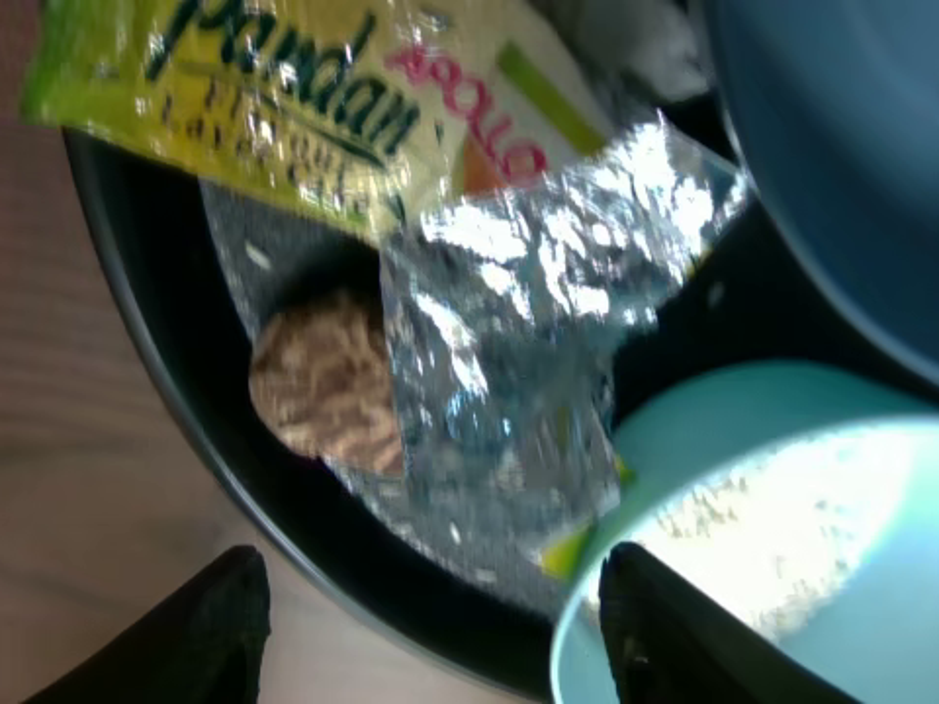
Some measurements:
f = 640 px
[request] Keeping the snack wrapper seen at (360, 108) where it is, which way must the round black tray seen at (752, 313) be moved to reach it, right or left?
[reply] left
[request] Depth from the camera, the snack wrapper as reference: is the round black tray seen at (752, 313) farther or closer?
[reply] farther
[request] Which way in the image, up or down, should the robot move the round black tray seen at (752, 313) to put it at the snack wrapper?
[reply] up
